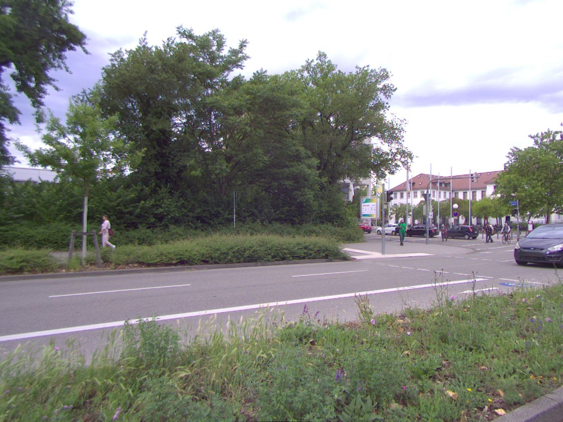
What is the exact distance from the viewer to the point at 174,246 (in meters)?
12.0

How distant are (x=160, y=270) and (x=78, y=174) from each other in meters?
3.65

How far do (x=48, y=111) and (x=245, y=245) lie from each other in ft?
24.2

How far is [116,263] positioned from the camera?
11.1 m

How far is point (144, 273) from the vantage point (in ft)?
32.9

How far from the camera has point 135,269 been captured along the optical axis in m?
10.9

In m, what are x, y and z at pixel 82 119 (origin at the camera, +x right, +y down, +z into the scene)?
(-6.19, -2.73, 10.84)

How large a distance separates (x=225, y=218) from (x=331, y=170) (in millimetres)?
16381

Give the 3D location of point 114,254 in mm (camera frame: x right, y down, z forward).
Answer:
(-5458, 1356, 11336)

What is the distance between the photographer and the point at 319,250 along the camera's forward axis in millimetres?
14583

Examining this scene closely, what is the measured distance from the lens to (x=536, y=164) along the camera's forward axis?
3860 centimetres

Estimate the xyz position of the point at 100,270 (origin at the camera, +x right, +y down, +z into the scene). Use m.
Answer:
(-5.41, 1.71, 10.42)

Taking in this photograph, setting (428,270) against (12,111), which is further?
(12,111)

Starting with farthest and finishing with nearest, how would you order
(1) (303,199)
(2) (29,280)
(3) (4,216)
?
(1) (303,199), (3) (4,216), (2) (29,280)

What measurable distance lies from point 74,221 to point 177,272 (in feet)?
30.5

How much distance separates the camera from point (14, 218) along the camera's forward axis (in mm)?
15191

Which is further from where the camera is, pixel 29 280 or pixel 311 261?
pixel 311 261

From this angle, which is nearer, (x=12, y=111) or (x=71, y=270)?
(x=71, y=270)

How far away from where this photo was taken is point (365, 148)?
34752 millimetres

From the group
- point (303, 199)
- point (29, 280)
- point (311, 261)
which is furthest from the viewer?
point (303, 199)

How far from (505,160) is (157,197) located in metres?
40.8

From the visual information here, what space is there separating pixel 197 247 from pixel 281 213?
10.4 m

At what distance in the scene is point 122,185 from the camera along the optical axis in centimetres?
1893
